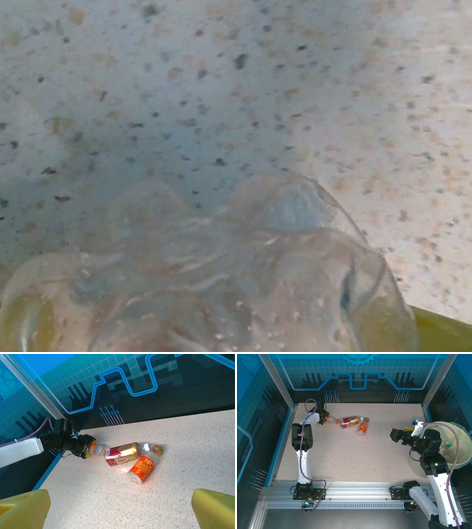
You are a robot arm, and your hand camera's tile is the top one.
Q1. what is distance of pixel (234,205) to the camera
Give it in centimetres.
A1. approximately 12.5 centimetres

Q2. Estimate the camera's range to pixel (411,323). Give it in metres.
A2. approximately 0.080 metres

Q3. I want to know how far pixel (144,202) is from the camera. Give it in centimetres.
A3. approximately 10.8 centimetres

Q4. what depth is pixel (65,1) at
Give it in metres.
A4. approximately 0.098 metres

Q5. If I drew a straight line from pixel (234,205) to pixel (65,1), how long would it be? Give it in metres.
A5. approximately 0.065 metres

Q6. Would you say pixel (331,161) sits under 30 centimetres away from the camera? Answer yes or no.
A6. yes

